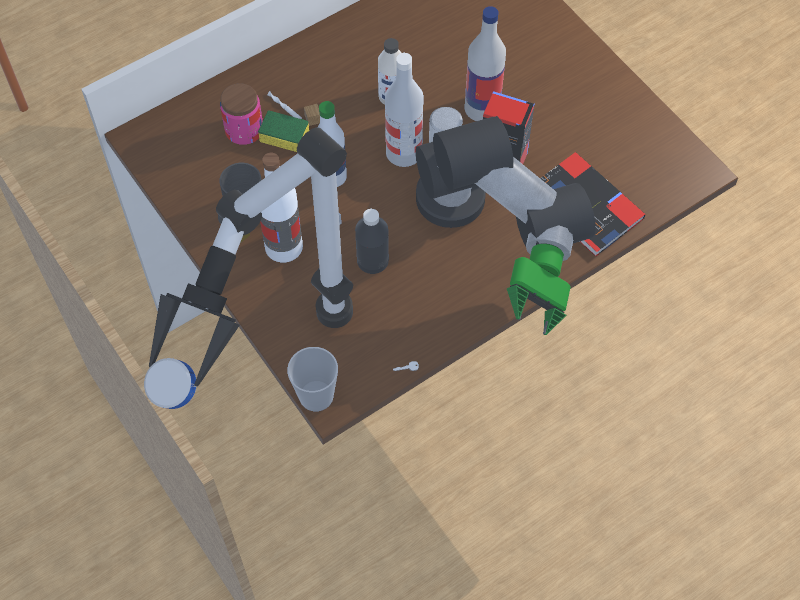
Can you tell if the bottle located at (281, 221) is closer to the camera than the point at (468, 467)? (yes/no) yes
Kindly provide the distance between the point at (521, 477) and the point at (648, 262). In m, please. 0.7 metres
Which is at a greater distance from the camera, the cup located at (313, 377) or the point at (301, 548)? the point at (301, 548)
I need the actual distance from the cup located at (313, 377) to the bottle located at (281, 221), not the on-screen one. In m, please. 0.3 metres
